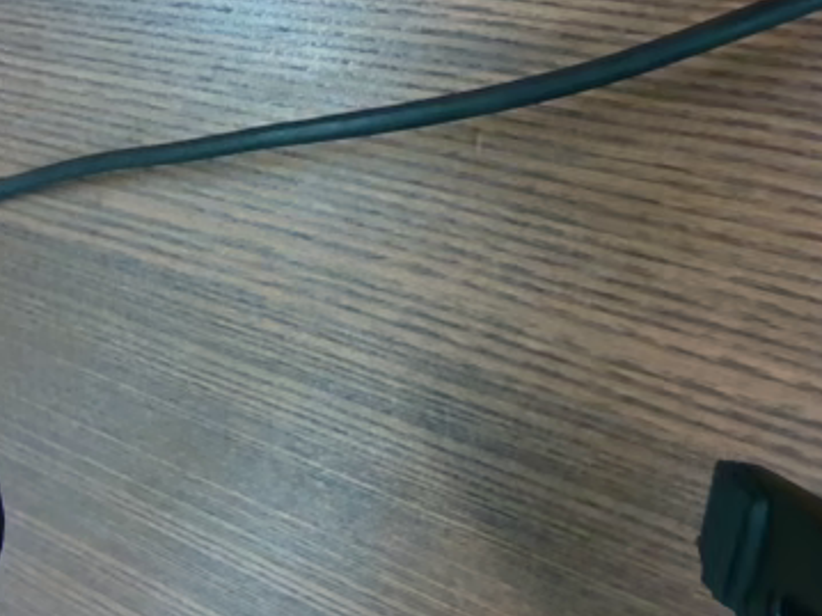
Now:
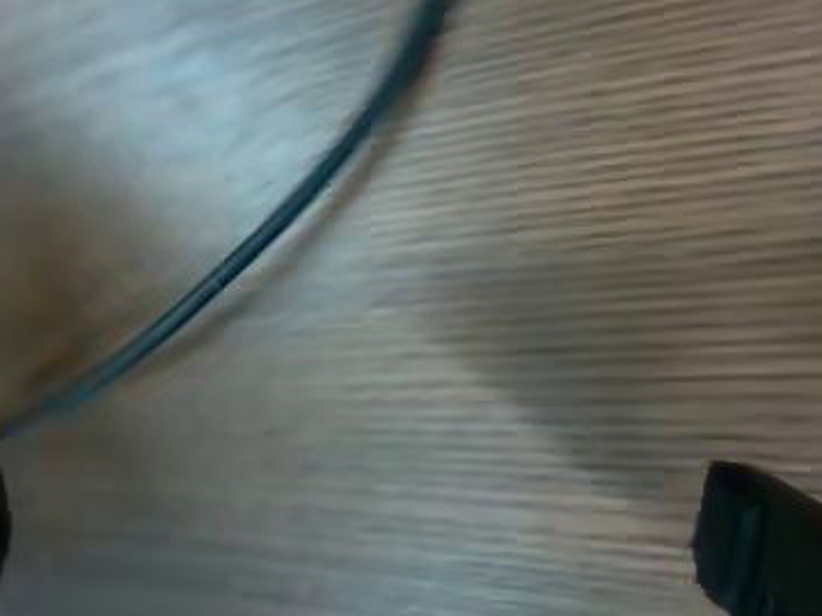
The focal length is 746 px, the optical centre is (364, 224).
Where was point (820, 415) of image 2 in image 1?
out of view
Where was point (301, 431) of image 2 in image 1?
[673, 268]
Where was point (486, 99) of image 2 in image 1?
out of view
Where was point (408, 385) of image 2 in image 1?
out of view
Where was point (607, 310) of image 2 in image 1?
out of view
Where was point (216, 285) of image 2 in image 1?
[634, 46]
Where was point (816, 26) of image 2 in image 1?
out of view
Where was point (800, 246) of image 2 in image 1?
out of view
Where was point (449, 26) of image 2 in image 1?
out of view
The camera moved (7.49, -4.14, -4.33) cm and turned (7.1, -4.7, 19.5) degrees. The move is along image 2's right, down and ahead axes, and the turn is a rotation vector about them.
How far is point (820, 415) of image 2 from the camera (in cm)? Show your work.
In image 1: out of view, so can't triangulate
Depth ≈ 11.3 cm
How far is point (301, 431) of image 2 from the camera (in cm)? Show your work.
In image 1: (673, 268)
Lens distortion: small
With the camera's turn undone = (673, 268) rotated by (-7.1, 4.7, -19.5) degrees = (761, 242)
Shift in x = 761 - 301 = 460 px
Pixels from centre = 761 - 364 = 397 px
Depth = (focal length * move right - pixels from centre * move ahead) / shift = (746 * 7.49 - 397 * (-4.33)) / 460 = (5587.54 - (-1719.01)) / 460 = 7306.55 / 460 = 15.9 cm
